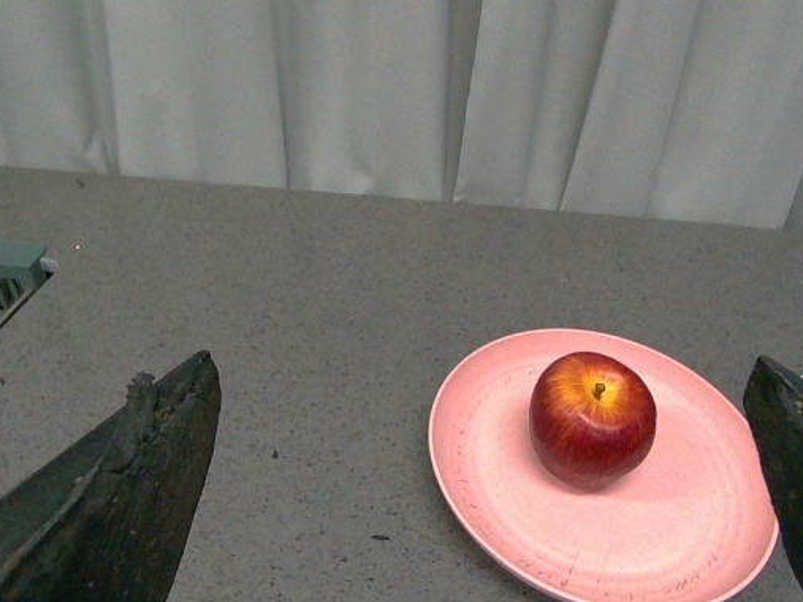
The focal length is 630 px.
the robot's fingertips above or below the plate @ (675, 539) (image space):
above
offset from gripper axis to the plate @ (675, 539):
right 0.15 m, then down 0.28 m
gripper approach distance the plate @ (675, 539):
0.17 m
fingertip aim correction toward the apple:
right 0.09 m, then down 0.20 m
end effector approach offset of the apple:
0.21 m
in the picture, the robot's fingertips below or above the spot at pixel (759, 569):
above
